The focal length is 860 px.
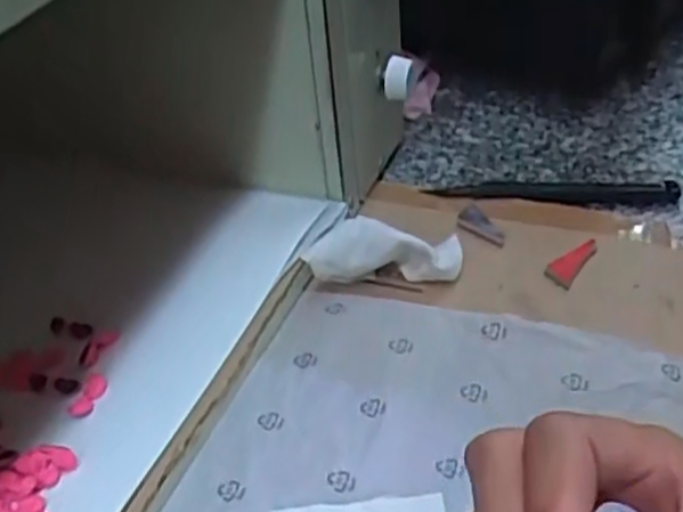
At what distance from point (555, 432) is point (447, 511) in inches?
6.21

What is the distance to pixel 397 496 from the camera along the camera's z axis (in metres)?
0.350

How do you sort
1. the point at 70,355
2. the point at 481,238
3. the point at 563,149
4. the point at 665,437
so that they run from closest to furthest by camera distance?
the point at 665,437 → the point at 70,355 → the point at 481,238 → the point at 563,149

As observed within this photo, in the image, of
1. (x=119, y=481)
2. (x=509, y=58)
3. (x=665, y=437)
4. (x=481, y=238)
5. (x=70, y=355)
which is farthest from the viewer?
(x=509, y=58)

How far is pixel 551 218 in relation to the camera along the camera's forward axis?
501 mm

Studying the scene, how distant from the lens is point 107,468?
371 millimetres

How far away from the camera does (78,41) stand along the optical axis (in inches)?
21.08

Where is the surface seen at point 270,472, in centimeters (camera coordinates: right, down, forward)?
(-3.0, 9.2, 36.5)

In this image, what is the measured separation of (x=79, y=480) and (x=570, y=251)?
27.6cm

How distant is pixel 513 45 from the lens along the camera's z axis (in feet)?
2.339

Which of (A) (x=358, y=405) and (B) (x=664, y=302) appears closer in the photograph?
(A) (x=358, y=405)

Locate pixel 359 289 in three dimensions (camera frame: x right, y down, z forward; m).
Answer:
(0.010, 0.018, 0.457)

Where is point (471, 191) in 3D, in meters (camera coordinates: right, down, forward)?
(0.081, -0.041, 0.530)

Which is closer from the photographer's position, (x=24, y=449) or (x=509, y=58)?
(x=24, y=449)

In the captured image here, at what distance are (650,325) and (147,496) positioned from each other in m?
0.263

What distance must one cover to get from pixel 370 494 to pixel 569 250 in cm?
19.1

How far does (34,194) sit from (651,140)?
1.432 feet

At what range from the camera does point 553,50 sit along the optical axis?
702 mm

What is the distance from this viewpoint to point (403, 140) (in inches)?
23.61

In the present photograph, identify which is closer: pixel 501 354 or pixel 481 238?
pixel 501 354

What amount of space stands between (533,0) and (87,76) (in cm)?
30.7

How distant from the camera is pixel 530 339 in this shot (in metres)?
0.402

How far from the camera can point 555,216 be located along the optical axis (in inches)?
19.73
